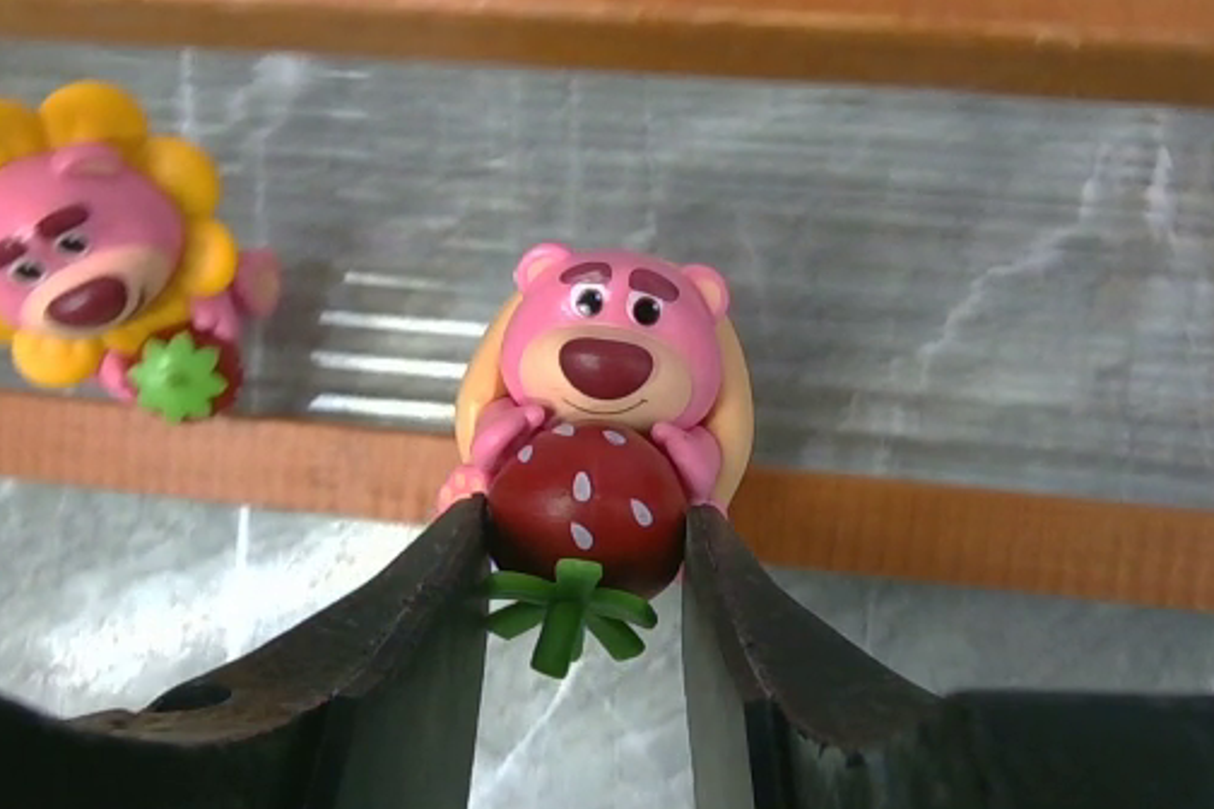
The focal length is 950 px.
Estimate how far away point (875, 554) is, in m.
0.192
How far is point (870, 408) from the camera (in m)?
0.219
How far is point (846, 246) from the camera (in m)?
0.224
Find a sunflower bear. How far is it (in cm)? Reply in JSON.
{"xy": [66, 229], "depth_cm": 16.4}
